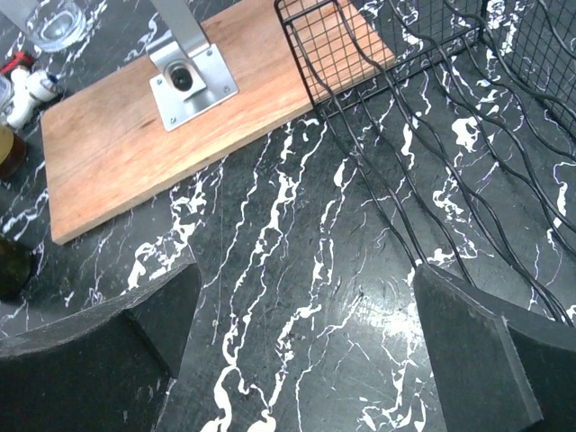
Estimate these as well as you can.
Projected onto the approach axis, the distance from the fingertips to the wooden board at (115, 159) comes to 28.1 centimetres.
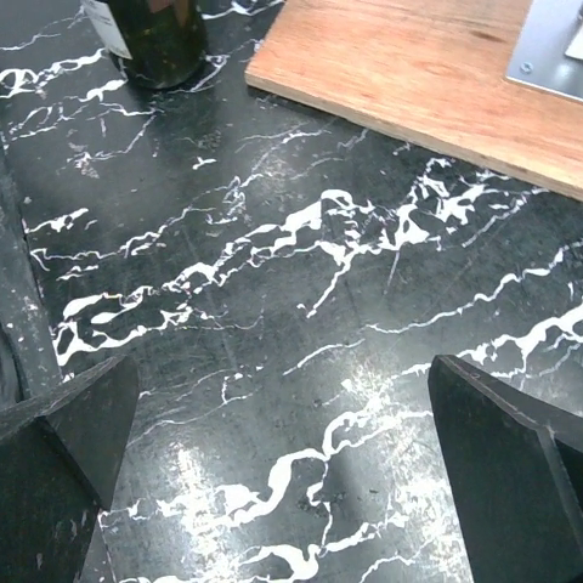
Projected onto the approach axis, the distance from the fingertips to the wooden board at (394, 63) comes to 28.3 centimetres.
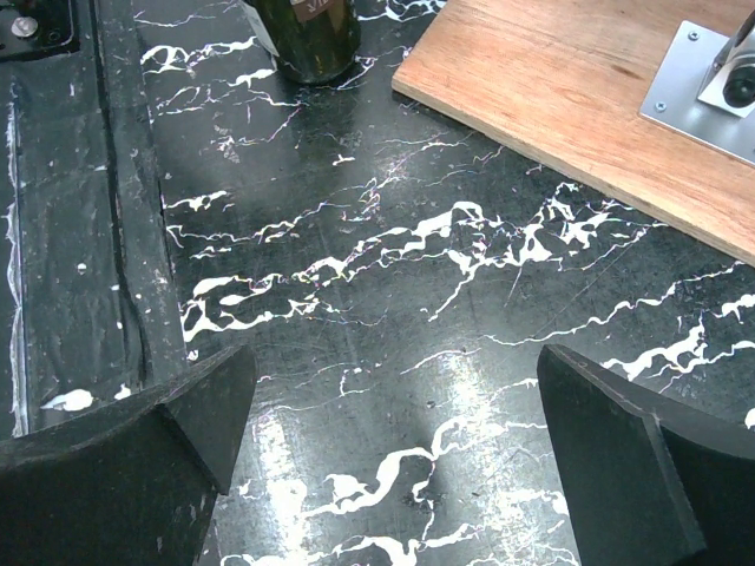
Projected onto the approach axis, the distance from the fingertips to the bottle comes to 27.6 centimetres.
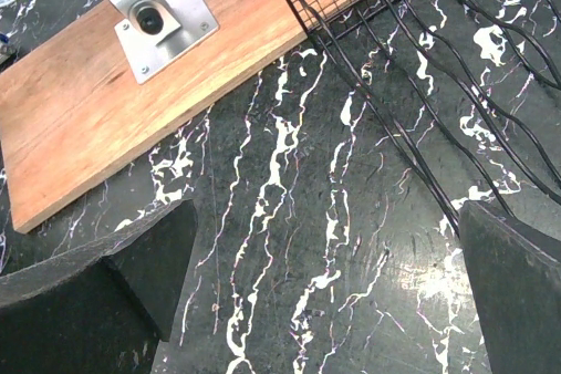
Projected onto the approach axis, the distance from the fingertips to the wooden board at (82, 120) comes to 25.5 centimetres.
